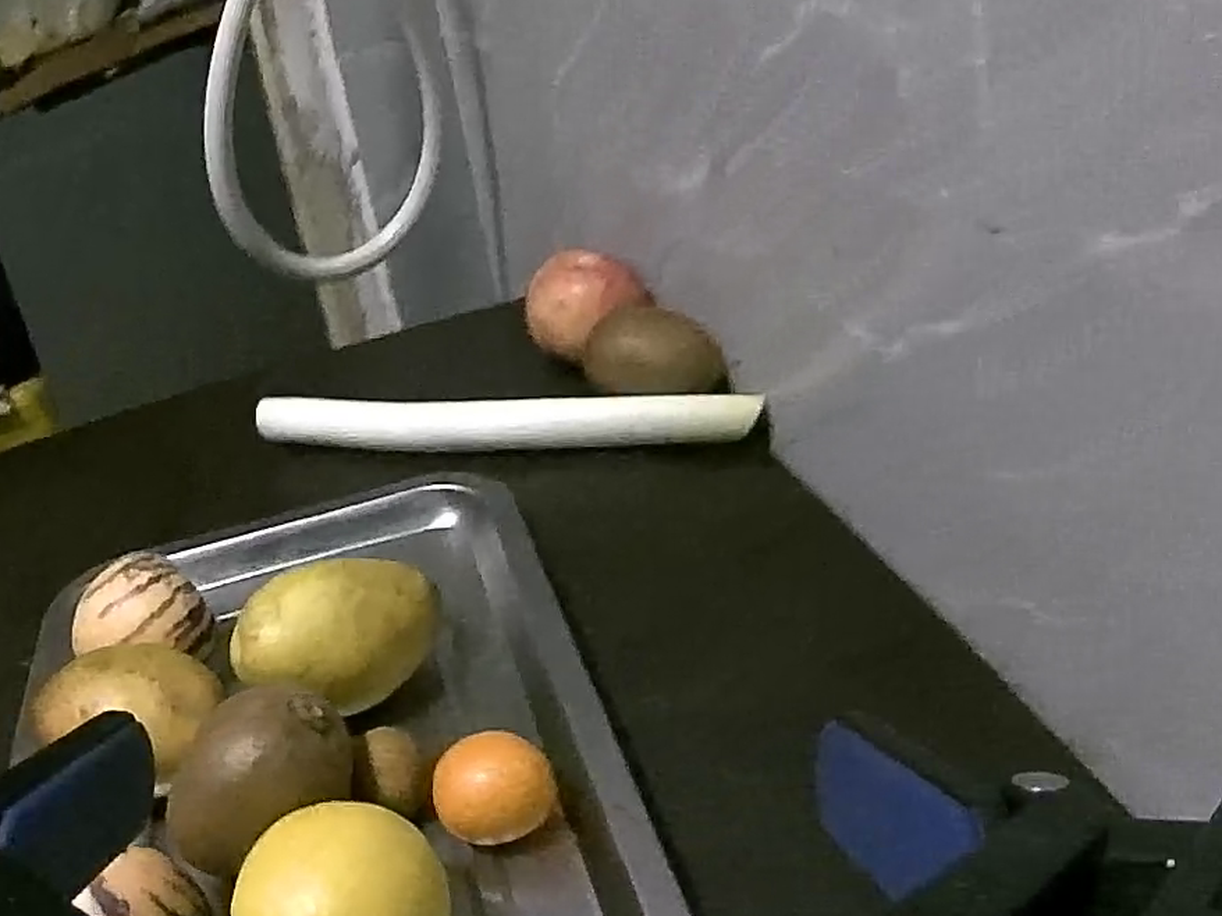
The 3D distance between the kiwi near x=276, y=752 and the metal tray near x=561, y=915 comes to 9.1 cm.
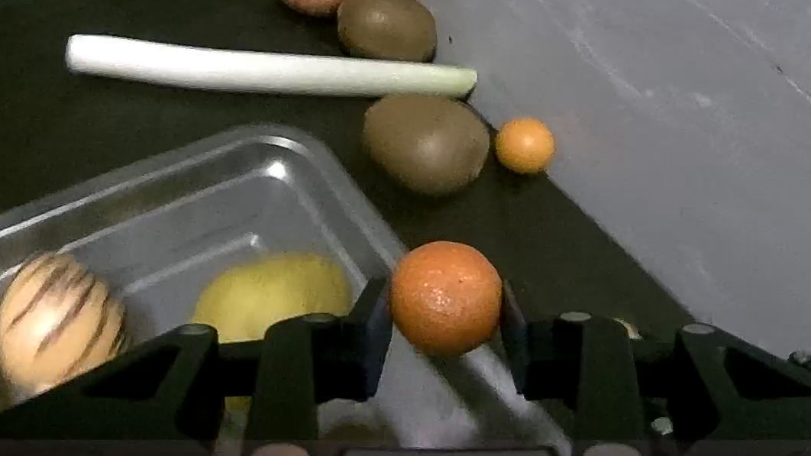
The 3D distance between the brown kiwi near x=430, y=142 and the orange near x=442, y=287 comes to 14.4 cm.
